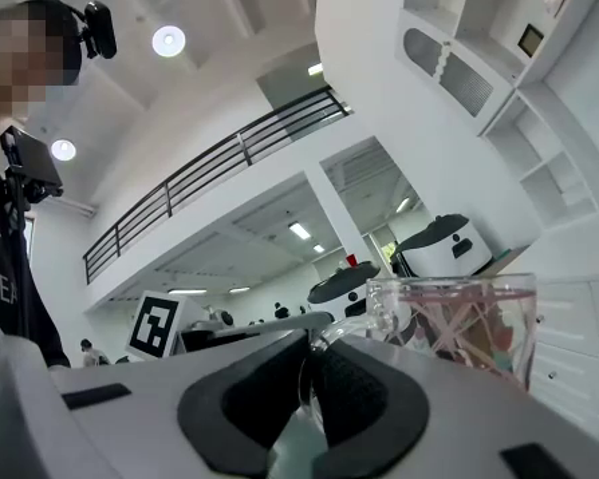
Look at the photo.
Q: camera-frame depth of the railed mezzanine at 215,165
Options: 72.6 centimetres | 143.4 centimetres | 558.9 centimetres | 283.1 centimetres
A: 283.1 centimetres
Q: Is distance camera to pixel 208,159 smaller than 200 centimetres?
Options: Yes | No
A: No
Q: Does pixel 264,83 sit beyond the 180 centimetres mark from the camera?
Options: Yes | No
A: Yes
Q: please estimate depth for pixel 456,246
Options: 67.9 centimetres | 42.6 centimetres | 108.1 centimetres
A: 108.1 centimetres
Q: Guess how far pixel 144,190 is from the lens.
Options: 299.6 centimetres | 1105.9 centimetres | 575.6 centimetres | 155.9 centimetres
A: 299.6 centimetres
